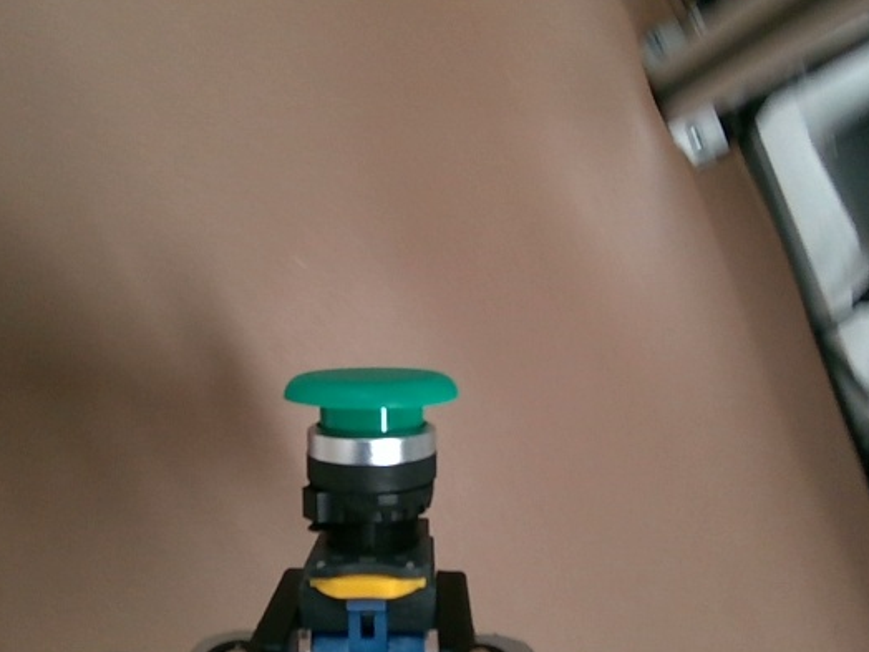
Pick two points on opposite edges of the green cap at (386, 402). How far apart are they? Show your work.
True size ≈ 3.4 cm
Endpoints: (294, 402), (446, 402)
Size in the image = 446 − 294 = 152 px
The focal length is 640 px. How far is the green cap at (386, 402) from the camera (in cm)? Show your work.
Depth = focal length × true size ÷ size in the image = 640 × 3.4 ÷ 152 = 14.3 cm
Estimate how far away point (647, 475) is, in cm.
37.9
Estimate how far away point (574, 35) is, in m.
0.36
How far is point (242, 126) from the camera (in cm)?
31.1
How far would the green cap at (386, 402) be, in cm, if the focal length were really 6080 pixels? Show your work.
Depth = focal length × true size ÷ size in the image = 6080 × 3.4 ÷ 152 = 136.0 cm
